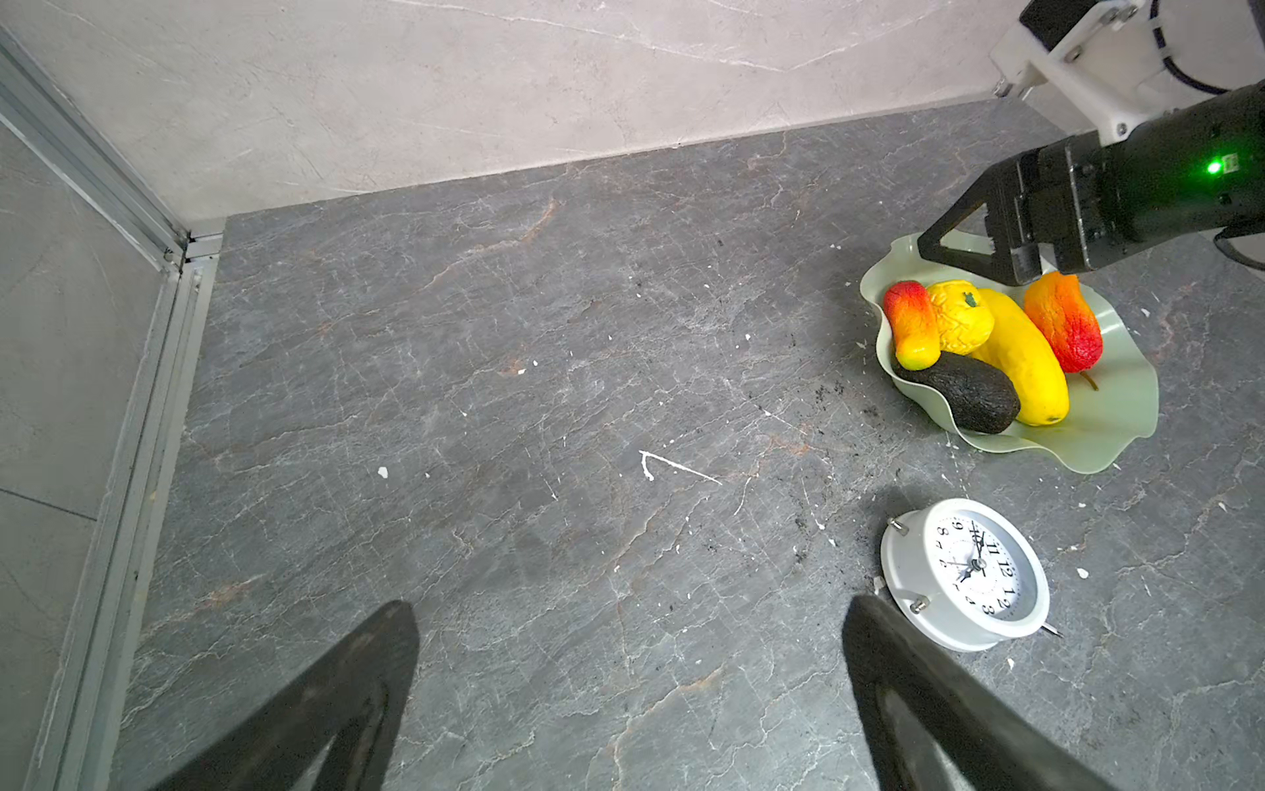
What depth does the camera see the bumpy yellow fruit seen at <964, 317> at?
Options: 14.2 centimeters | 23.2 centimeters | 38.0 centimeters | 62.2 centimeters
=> 38.0 centimeters
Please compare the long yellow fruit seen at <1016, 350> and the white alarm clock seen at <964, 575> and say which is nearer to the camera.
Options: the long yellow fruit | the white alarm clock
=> the white alarm clock
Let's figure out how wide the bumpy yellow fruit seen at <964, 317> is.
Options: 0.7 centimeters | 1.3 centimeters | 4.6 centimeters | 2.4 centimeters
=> 4.6 centimeters
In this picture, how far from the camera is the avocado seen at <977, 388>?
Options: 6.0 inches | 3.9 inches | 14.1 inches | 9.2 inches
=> 14.1 inches
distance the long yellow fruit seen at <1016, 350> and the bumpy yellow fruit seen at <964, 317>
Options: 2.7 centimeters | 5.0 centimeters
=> 5.0 centimeters
